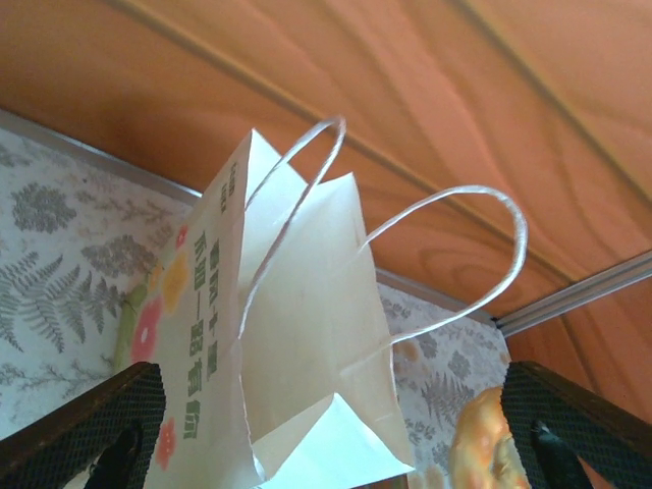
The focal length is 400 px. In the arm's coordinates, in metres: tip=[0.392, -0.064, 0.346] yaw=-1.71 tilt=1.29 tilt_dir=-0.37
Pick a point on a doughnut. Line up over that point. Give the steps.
Doughnut: pixel (483, 458)
Spot straight below the gripper: below the picture
Gap right in the picture: about 0.218 m
Gap up in the picture: about 0.038 m
Picture right, in the arm's axes = (cos(yaw), sin(yaw)) = (cos(-1.71), sin(-1.71)) = (-0.139, -0.990)
Picture up, in the arm's axes = (-sin(yaw), cos(yaw)) = (0.990, -0.139)
Move = gap right * picture right + gap up * picture up = 0.218 * (-0.139, -0.990) + 0.038 * (0.990, -0.139) = (0.007, -0.221) m
Goal = tip + move = (0.392, -0.064) + (0.007, -0.221) = (0.399, -0.285) m
Length of the move = sqrt(0.007^2 + (-0.221)^2) = 0.221 m
Lined up before moving (within 0.02 m)? 0.221 >= 0.02, so no
